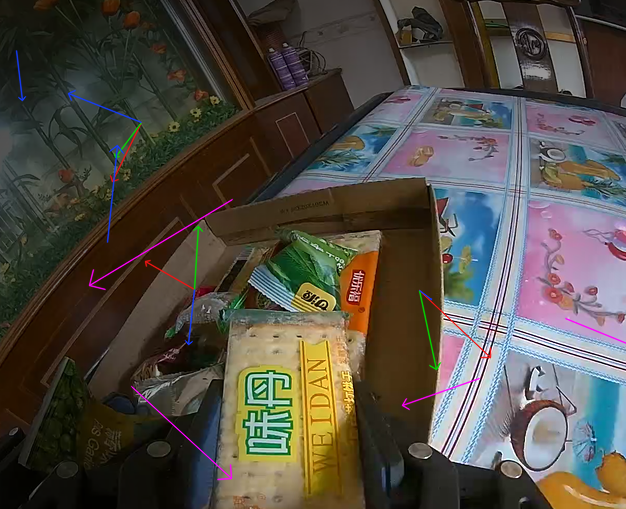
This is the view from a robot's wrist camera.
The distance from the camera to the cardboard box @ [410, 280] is 18 centimetres.
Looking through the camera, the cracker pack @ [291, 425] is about 9 centimetres away.
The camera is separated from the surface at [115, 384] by 18 centimetres.
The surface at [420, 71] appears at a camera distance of 124 centimetres.
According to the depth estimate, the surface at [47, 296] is 62 centimetres from the camera.
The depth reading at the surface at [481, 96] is 44 centimetres.
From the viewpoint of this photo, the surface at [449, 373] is 14 centimetres away.
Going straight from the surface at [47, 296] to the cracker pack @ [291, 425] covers 88 centimetres.
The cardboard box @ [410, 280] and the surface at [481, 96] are 45 centimetres apart.
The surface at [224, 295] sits 18 centimetres from the camera.
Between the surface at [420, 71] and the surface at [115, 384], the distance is 157 centimetres.
